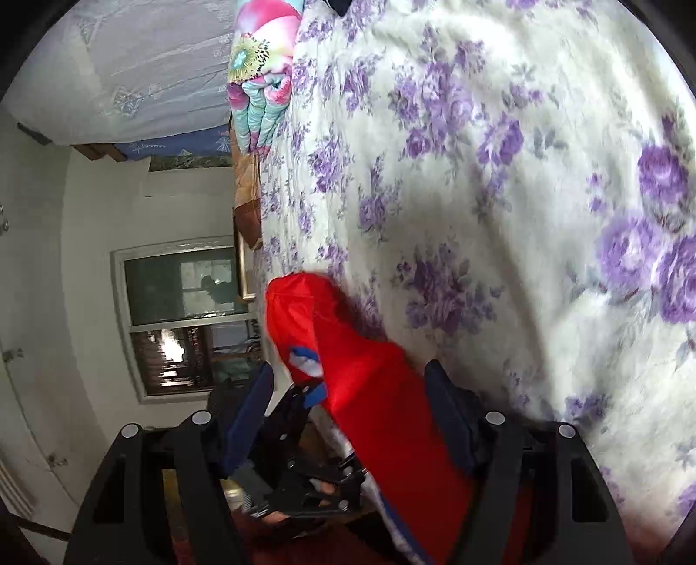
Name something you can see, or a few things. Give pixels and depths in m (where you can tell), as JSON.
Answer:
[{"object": "window", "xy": [182, 322]}, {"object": "red pants", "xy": [369, 390], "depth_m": 0.141}]

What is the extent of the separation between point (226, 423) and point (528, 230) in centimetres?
11.5

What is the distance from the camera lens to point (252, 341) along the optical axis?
195.3 cm

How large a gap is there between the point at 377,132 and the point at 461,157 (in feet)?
0.264

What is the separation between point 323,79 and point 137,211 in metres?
1.810

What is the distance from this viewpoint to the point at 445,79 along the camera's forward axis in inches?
3.29

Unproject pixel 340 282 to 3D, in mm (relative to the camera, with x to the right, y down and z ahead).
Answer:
(-9, -12, 238)

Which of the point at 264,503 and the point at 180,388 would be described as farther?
the point at 180,388

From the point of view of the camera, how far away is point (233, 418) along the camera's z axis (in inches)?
2.97

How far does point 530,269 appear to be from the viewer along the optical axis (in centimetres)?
7.1

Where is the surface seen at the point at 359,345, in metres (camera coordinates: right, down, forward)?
(0.006, 0.032, 0.171)

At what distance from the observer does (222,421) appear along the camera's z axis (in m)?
0.074

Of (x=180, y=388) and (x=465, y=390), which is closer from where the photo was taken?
(x=465, y=390)

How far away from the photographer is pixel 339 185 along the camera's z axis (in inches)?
8.55

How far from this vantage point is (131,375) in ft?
4.690

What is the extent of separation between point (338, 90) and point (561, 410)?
0.858 feet

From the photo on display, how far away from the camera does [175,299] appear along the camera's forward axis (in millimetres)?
1608

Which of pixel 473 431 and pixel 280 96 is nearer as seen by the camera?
pixel 473 431
